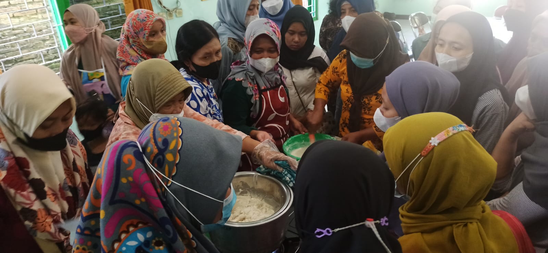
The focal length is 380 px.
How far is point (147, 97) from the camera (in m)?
1.31
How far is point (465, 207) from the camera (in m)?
1.02
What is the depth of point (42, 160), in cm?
113.8
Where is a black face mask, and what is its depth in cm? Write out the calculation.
Location: (48, 142)
Opposite edges: (20, 140), (66, 140)
Span in pixels = 66 − 20 = 46 px
Real span ≈ 14.0 cm
Distance from the camera = focal length × real span / span in pixels = 380 × 14.0 / 46 = 115.7 cm
